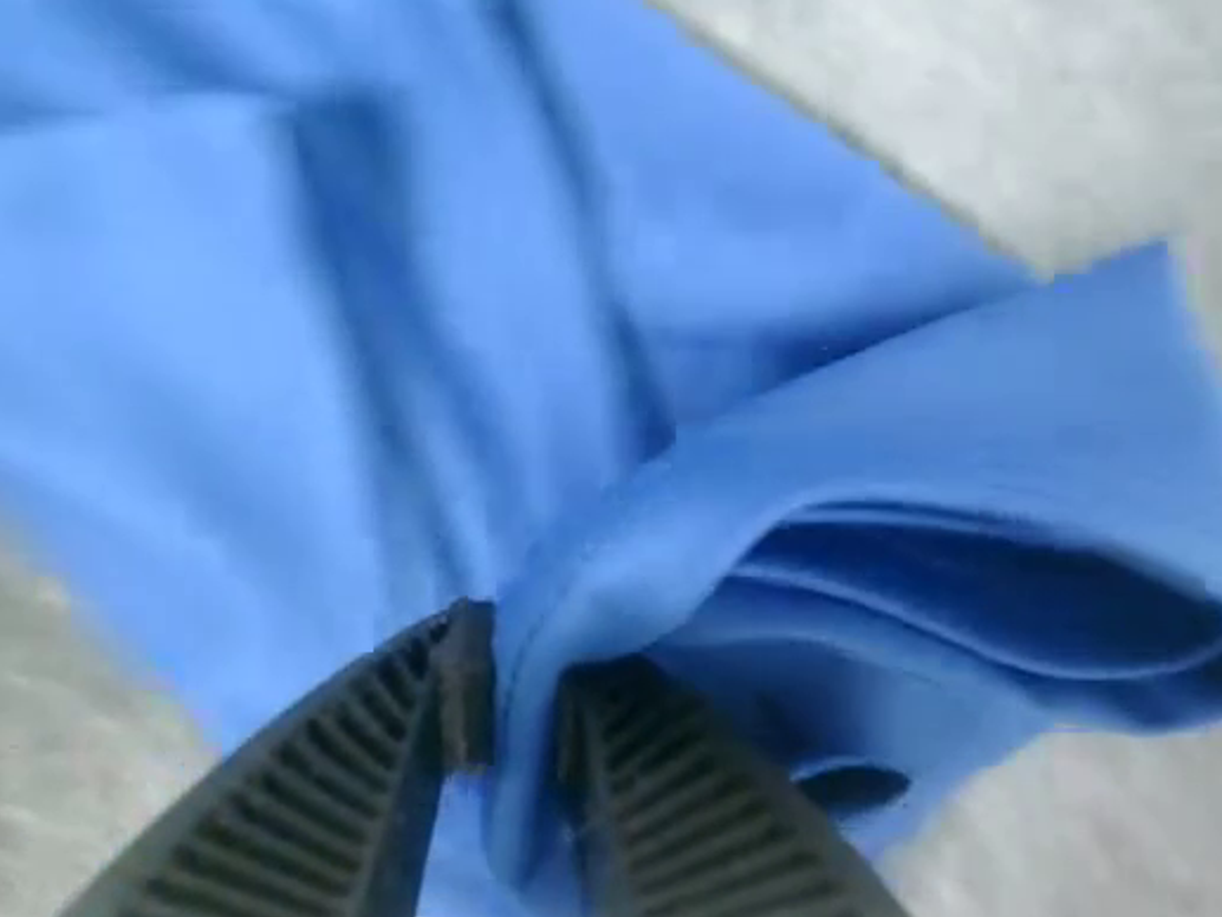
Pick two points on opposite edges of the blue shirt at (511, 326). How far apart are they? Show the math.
True size ≈ 13.4 cm
Opposite edges: (182, 693), (738, 74)
Apparent size = sqrt((738 - 182)^2 + (693 - 74)^2) = 832 px
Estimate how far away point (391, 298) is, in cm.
16.4
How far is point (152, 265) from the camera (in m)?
0.160
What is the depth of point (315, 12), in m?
0.165
